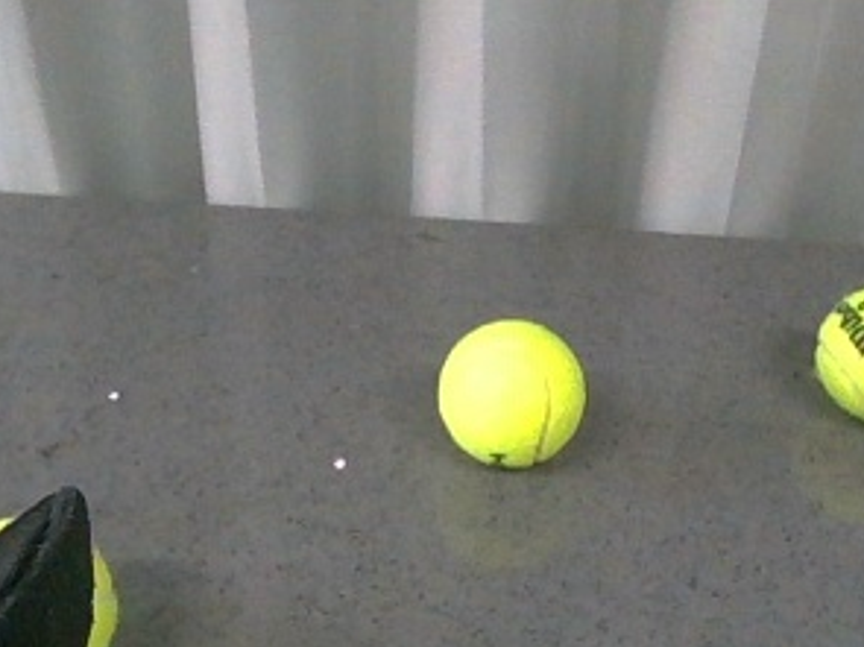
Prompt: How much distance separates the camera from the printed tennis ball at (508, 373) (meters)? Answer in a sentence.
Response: The range from the camera to the printed tennis ball at (508, 373) is 0.516m.

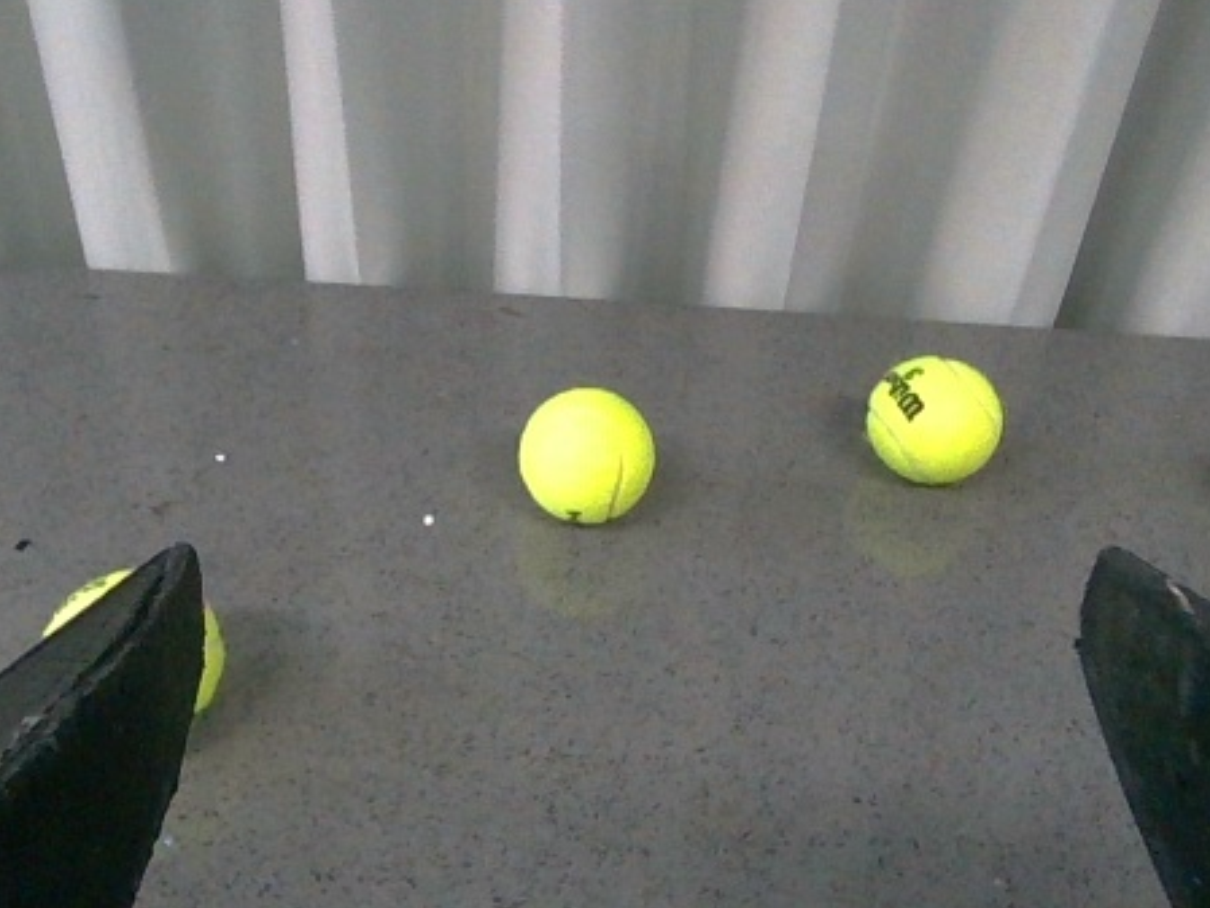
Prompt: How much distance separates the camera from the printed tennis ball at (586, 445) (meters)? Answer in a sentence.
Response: The range from the camera to the printed tennis ball at (586, 445) is 0.514m.

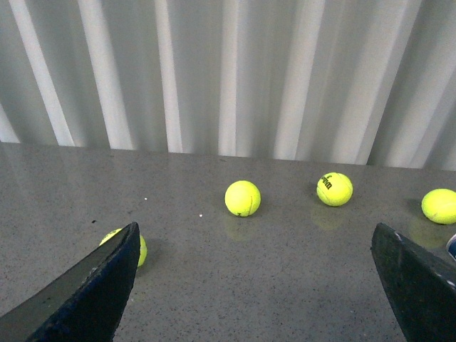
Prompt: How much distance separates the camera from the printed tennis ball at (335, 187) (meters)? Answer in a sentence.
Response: The range from the camera to the printed tennis ball at (335, 187) is 0.556m.

